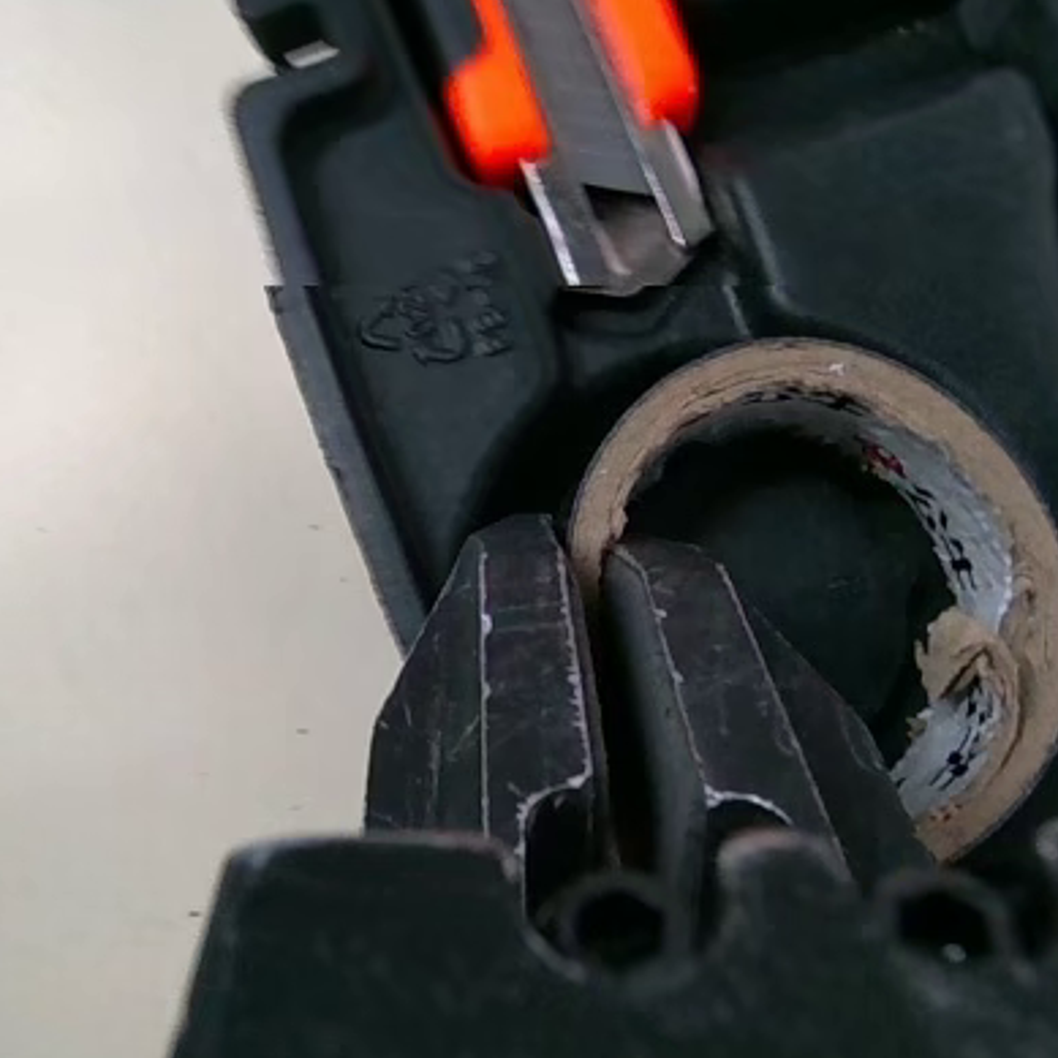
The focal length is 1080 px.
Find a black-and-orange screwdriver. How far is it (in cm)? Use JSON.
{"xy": [572, 91], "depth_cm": 11.3}
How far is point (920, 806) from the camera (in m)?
0.10
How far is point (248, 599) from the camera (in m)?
0.13
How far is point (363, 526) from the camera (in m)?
0.10
